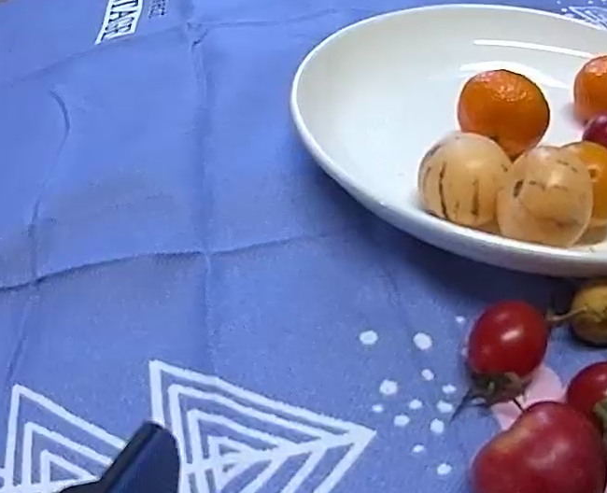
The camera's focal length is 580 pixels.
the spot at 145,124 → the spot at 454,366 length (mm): 226
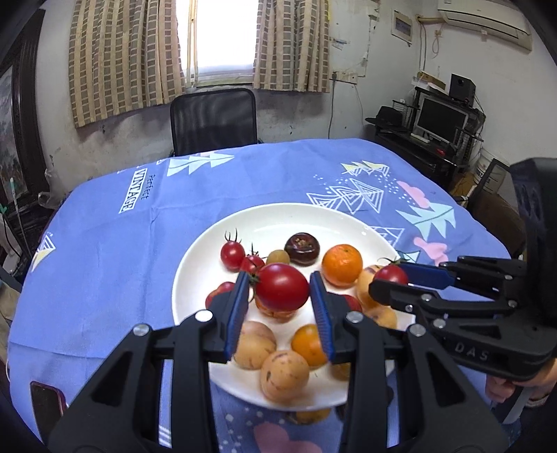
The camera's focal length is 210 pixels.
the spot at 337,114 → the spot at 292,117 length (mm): 337
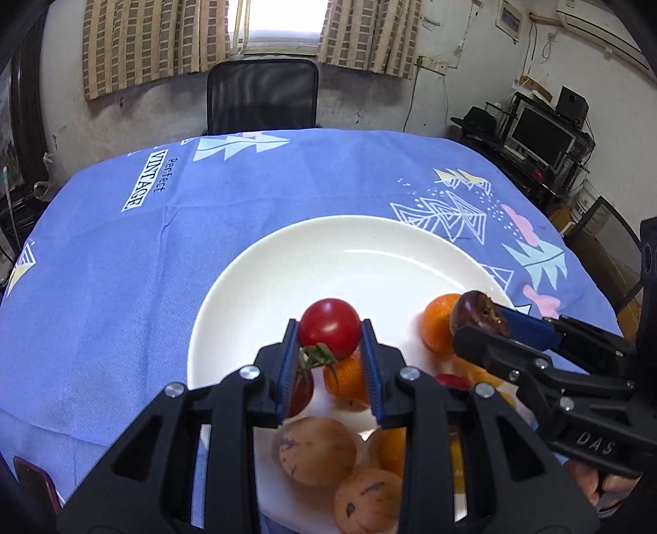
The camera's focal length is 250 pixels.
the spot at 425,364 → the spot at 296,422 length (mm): 108
